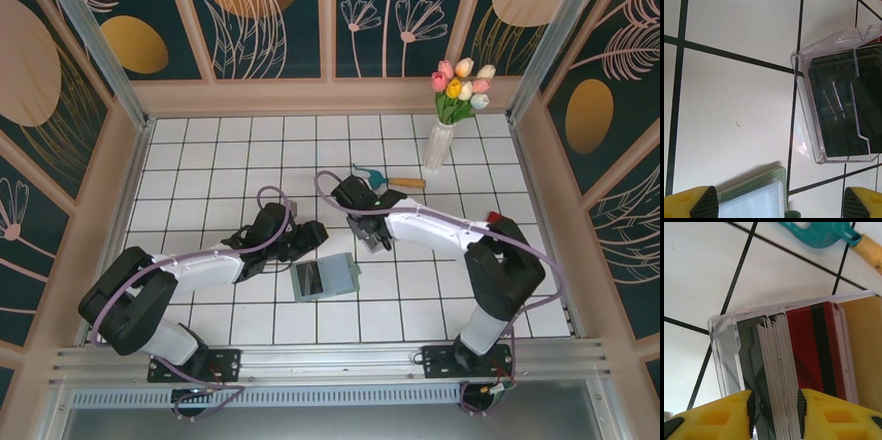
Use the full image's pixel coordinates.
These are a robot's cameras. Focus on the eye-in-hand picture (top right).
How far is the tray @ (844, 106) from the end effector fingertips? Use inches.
5.2
